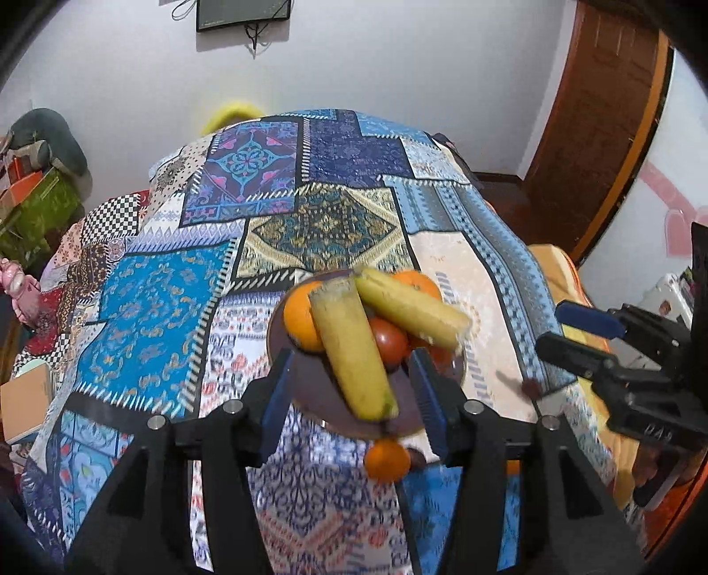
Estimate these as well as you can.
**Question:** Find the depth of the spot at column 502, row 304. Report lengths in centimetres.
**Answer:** About 30.0 centimetres.

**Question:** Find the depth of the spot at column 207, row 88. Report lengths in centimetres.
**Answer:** About 83.7 centimetres.

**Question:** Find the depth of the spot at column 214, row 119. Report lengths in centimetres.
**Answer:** About 97.1 centimetres.

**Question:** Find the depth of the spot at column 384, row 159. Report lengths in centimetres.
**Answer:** About 47.7 centimetres.

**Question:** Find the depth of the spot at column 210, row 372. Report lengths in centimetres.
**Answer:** About 21.8 centimetres.

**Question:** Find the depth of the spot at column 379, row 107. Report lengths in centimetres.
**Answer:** About 121.0 centimetres.

